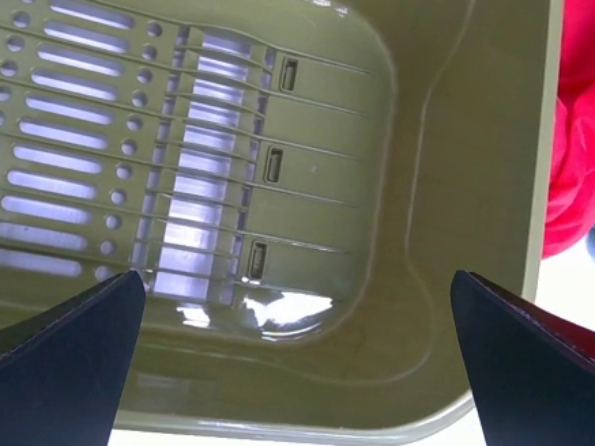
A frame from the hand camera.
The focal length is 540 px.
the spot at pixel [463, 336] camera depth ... 14cm
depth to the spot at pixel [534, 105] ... 24cm
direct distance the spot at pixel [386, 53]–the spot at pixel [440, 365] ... 23cm
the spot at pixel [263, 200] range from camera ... 35cm
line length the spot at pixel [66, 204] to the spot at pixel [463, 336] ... 26cm
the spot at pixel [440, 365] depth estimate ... 24cm
